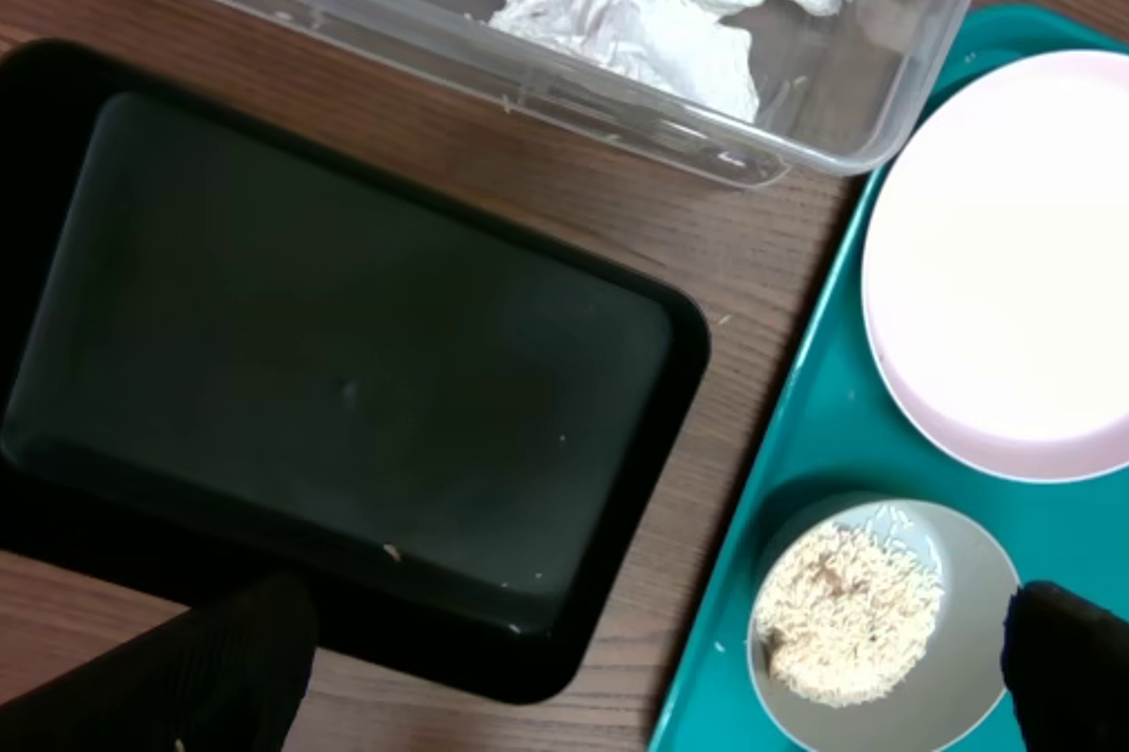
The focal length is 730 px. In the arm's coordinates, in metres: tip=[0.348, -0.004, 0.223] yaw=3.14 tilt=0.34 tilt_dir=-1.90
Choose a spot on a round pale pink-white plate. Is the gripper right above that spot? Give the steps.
Round pale pink-white plate: at (1069, 239)
Going straight down, the gripper lands at: (602, 361)
Gap right in the picture ≈ 0.212 m
Gap up in the picture ≈ 0.055 m
Picture right, in the arm's axes = (cos(yaw), sin(yaw)) = (cos(3.14), sin(3.14)) = (-1.000, 0.002)
Picture up, in the arm's axes = (-sin(yaw), cos(yaw)) = (-0.002, -1.000)
Move = gap right × picture right + gap up × picture up = 0.212 × (-1.000, 0.002) + 0.055 × (-0.002, -1.000) = (-0.212, -0.055) m
Target = tip + move = (0.348, -0.004) + (-0.212, -0.055) = (0.136, -0.059) m
Length of the move = √((-0.212)² + (-0.055)²) = 0.219 m
Lined up (within 0.02 m)? 0.219 ≥ 0.02, so no
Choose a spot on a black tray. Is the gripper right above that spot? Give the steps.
Black tray: at (295, 373)
Going straight down, the gripper lands at: (602, 361)
Gap right in the picture ≈ -0.131 m
Gap up in the picture ≈ -0.005 m
Picture right, in the arm's axes = (cos(yaw), sin(yaw)) = (cos(3.14), sin(3.14)) = (-1.000, 0.002)
Picture up, in the arm's axes = (-sin(yaw), cos(yaw)) = (-0.002, -1.000)
Move = gap right × picture right + gap up × picture up = -0.131 × (-1.000, 0.002) + (-0.005) × (-0.002, -1.000) = (0.131, 0.005) m
Target = tip + move = (0.348, -0.004) + (0.131, 0.005) = (0.479, 0.001) m
Length of the move = √(0.131² + 0.005²) = 0.131 m
Lined up (within 0.02 m)? 0.131 ≥ 0.02, so no
